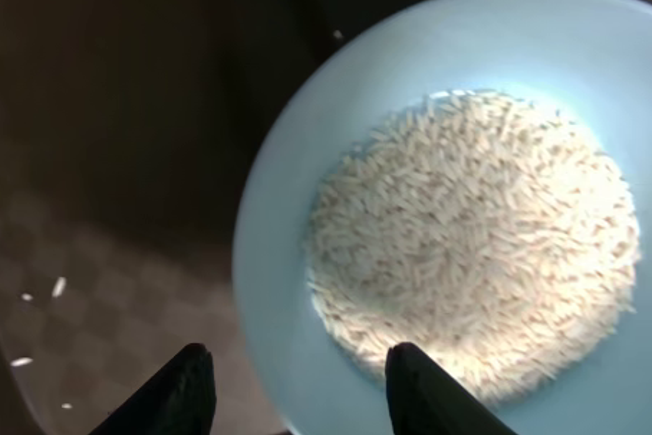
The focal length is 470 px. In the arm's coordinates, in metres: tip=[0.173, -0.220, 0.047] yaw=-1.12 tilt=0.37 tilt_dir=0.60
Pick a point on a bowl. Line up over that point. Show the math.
Bowl: at (618, 402)
Going straight down, the gripper lands at: (300, 305)
Error right in the picture ~ 0.086 m
Error up in the picture ~ -0.022 m
Picture right, in the arm's axes = (cos(yaw), sin(yaw)) = (cos(-1.12), sin(-1.12)) = (0.436, -0.900)
Picture up, in the arm's axes = (-sin(yaw), cos(yaw)) = (0.900, 0.436)
Move = error right * picture right + error up * picture up = 0.086 * (0.436, -0.900) + (-0.022) * (0.900, 0.436) = (0.018, -0.087) m
Goal = tip + move = (0.173, -0.220) + (0.018, -0.087) = (0.191, -0.307) m
Distance to move = sqrt(0.018**2 + (-0.087)**2) = 0.089 m
Lined up before the move (within 0.02 m)? 0.089 >= 0.02, so no
